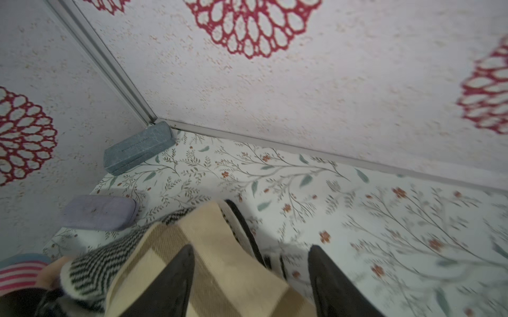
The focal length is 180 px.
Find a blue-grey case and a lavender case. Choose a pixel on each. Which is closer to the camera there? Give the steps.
Blue-grey case: at (145, 144), depth ≈ 43.5 cm
Lavender case: at (90, 213), depth ≈ 34.0 cm
Comparison: 34.0 < 43.5
Closer: lavender case
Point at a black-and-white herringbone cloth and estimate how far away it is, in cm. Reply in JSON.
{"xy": [87, 276], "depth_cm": 23.9}
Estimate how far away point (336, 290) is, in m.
0.07
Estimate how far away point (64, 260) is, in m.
0.30
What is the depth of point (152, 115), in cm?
55.5
